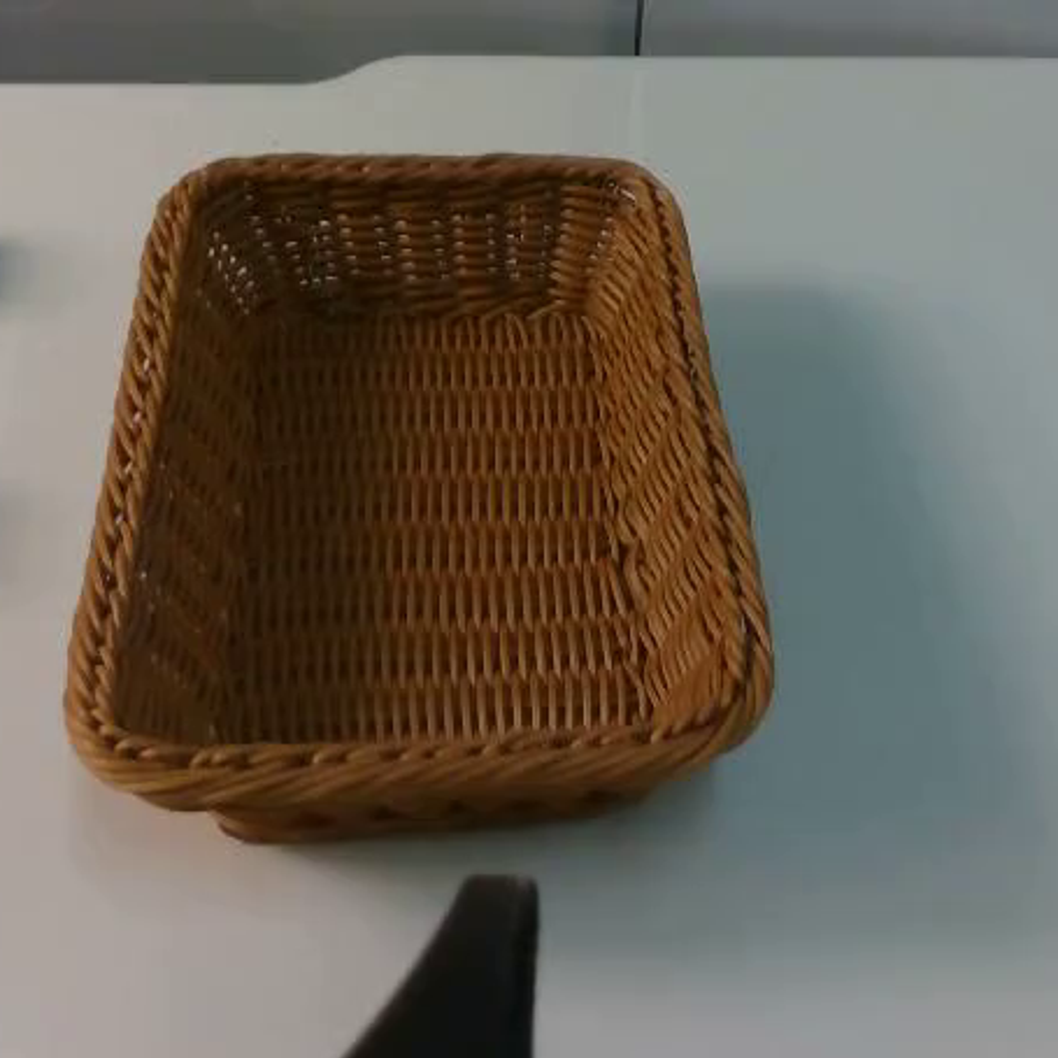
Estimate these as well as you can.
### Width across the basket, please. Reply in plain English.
The width of the basket is 19.7 cm.

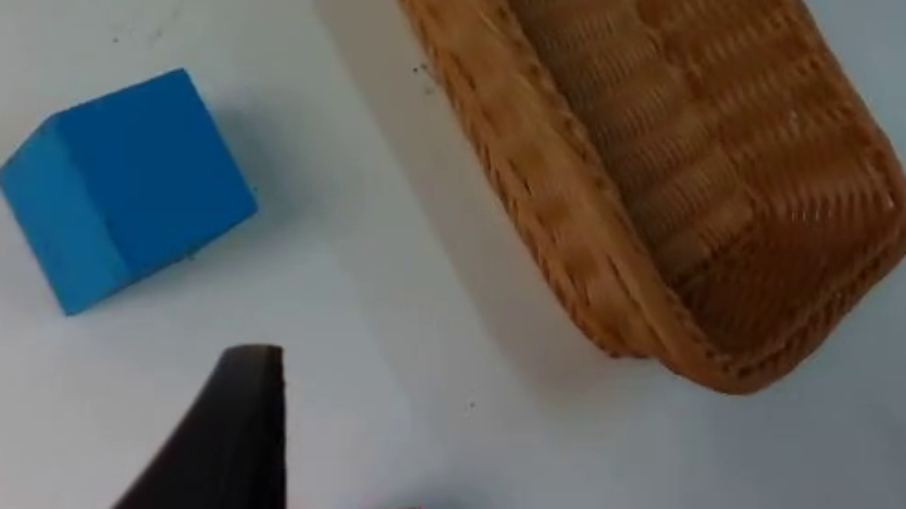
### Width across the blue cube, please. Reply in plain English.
The width of the blue cube is 6.7 cm.

